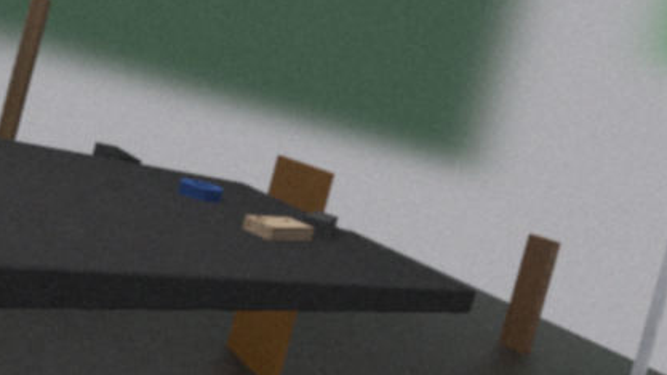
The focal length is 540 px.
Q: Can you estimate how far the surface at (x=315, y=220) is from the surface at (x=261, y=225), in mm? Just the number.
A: 118
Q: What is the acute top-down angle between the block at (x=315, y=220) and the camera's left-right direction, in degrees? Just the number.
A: 80
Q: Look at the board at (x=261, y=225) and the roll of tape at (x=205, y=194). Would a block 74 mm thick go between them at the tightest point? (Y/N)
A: Y
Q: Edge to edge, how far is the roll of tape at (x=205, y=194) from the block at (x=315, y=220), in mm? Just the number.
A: 142
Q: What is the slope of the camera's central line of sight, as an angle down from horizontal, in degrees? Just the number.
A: 5
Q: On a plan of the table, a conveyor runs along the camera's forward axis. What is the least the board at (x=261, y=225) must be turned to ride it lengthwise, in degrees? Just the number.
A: 31
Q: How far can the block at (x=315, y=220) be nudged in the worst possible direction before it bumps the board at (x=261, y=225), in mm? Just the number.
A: 22
